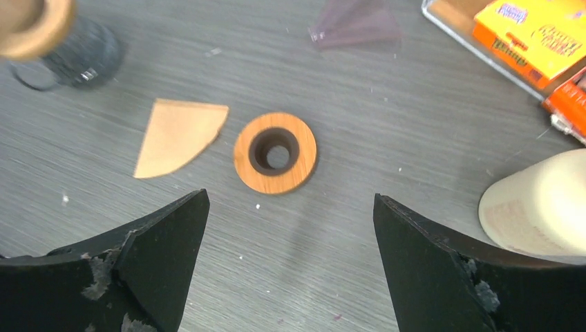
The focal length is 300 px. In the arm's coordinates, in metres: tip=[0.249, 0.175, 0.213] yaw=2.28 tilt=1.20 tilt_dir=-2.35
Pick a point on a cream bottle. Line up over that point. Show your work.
Cream bottle: pixel (539, 207)
Going straight down, the gripper lands at: (326, 235)
Error right in the picture ≈ 0.167 m
Error up in the picture ≈ 0.009 m
Picture right, in the arm's axes = (cos(yaw), sin(yaw)) = (cos(2.28), sin(2.28)) = (-0.651, 0.759)
Picture up, in the arm's axes = (-sin(yaw), cos(yaw)) = (-0.759, -0.651)
Move = error right × picture right + error up × picture up = 0.167 × (-0.651, 0.759) + 0.009 × (-0.759, -0.651) = (-0.116, 0.121) m
Goal = tip + move = (0.249, 0.175) + (-0.116, 0.121) = (0.133, 0.296) m
Length of the move = √((-0.116)² + 0.121²) = 0.168 m
Lined up already (within 0.02 m)? 0.168 ≥ 0.02, so no
